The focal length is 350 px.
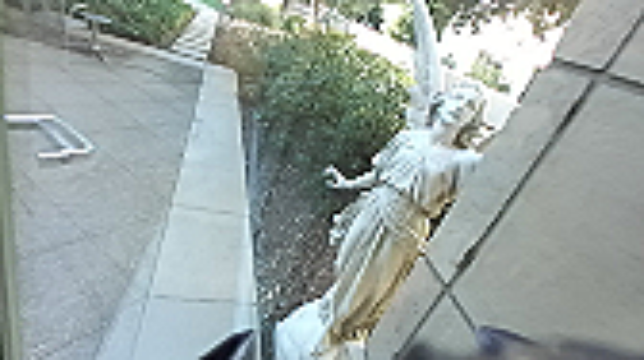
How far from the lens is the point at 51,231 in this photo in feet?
5.082

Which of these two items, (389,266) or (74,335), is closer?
(389,266)

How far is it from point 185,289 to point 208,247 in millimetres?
277

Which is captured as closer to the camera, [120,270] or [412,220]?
[412,220]

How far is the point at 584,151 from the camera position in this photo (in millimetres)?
416

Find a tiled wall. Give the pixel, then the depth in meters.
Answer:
[565, 212], 0.431 meters

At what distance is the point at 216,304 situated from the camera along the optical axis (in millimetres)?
1504

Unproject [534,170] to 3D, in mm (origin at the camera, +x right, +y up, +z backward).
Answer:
(291, 13, -467)

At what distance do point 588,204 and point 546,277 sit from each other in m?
0.106

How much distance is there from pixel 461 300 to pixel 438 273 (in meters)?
0.058

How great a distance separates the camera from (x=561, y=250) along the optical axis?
431 mm

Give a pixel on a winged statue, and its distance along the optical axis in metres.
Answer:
(392, 220), 0.957 metres

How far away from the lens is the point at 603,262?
389 millimetres

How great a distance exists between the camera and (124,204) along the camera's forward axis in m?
1.786

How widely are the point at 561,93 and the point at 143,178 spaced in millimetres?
2053

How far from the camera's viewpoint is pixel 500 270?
49.8 centimetres

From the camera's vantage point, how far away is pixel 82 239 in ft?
5.068

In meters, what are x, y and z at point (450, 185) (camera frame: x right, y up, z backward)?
(0.344, -0.016, -0.913)

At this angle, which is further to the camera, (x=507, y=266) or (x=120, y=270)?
(x=120, y=270)
